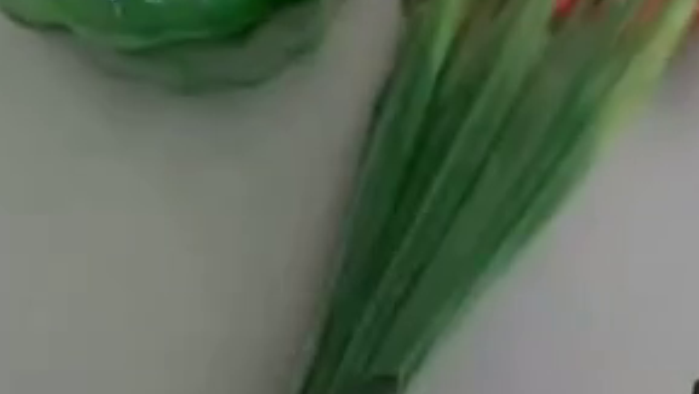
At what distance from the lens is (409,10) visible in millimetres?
153

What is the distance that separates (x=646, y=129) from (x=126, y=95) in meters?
0.10

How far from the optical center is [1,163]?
0.15 metres

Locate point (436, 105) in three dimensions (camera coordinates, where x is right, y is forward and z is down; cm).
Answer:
(1.6, 14.2, -1.6)

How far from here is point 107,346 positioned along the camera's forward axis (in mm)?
151

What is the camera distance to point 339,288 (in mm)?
148

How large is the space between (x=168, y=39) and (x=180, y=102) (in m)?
0.04

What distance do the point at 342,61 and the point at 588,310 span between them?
6.9cm

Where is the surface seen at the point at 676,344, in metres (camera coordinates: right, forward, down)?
(0.068, 0.153, 0.031)

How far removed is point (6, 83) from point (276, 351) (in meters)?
0.07

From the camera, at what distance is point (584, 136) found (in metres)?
0.14

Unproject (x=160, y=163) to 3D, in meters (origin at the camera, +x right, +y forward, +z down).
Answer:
(-0.034, 0.152, -0.006)

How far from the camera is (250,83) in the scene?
0.15 meters

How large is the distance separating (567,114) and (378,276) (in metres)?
0.04

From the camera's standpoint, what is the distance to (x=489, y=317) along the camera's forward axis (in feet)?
0.50

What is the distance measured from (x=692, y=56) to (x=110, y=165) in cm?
11.5

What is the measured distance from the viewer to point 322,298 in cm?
15.2

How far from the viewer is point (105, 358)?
151 millimetres
